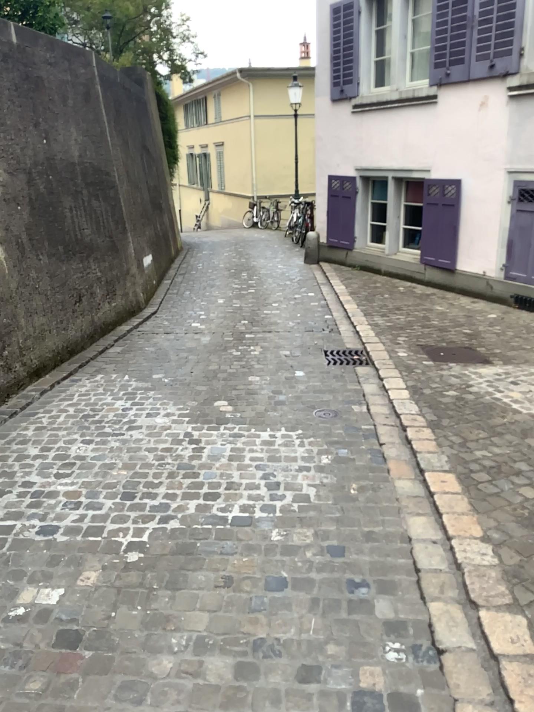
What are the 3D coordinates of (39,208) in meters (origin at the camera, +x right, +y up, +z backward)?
(-1.82, 1.12, -4.72)

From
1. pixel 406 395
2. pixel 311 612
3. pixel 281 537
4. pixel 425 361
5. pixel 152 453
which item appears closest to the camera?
pixel 311 612

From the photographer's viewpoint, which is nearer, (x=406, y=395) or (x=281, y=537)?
(x=281, y=537)

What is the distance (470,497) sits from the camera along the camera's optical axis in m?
2.81

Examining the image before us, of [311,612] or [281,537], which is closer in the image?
[311,612]

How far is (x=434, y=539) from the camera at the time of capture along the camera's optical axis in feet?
8.27

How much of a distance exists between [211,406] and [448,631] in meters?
2.29

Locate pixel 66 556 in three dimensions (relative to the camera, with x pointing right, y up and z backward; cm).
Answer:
(-82, -86, -242)

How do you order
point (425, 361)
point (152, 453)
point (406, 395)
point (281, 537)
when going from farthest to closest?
point (425, 361), point (406, 395), point (152, 453), point (281, 537)

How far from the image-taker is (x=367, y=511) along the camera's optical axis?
276 centimetres

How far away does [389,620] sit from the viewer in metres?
2.09

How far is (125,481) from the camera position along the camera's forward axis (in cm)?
302

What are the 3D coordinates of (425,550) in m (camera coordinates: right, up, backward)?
(0.67, -0.85, -2.46)

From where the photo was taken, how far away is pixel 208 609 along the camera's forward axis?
214cm

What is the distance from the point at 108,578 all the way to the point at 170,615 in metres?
0.33

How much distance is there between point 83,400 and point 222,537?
194 centimetres

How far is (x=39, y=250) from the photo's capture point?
4.66 meters

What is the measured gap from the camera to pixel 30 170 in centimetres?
462

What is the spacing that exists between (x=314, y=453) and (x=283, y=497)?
0.52 m

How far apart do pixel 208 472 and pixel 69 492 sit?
703mm

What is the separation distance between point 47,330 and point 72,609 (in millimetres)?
2996

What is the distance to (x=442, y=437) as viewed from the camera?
3.47 meters
